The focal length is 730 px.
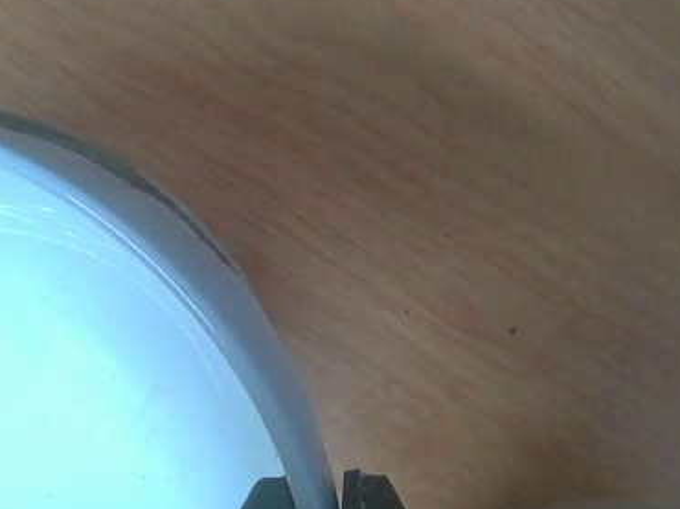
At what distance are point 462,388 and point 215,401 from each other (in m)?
0.104

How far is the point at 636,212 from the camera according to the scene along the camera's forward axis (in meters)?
0.204

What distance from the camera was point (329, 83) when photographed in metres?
0.187

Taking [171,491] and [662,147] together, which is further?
[662,147]

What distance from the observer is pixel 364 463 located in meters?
0.200

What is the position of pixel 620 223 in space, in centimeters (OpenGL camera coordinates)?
(7.8, 0.9, -20.3)

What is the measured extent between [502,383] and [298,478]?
13.4cm

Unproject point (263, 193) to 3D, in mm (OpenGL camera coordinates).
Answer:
(-20, 16, -188)

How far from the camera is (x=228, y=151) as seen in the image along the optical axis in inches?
7.32

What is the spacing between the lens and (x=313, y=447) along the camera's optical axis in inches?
3.32

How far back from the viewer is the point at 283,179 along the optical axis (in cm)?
18.9

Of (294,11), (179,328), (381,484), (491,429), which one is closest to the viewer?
(381,484)

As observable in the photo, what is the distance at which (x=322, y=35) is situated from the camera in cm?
18.6

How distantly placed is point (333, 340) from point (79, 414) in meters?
0.085

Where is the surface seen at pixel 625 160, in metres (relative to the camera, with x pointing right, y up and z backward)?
(0.079, 0.026, -0.201)

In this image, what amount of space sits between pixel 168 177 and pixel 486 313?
9.3 cm

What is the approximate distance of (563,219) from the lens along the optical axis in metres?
0.201

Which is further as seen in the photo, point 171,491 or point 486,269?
point 486,269

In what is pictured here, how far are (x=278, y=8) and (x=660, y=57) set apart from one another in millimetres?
105

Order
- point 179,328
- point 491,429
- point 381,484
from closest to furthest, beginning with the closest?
point 381,484 → point 179,328 → point 491,429

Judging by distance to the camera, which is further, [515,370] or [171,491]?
[515,370]

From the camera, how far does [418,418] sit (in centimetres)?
20.1

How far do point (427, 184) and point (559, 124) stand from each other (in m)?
0.040
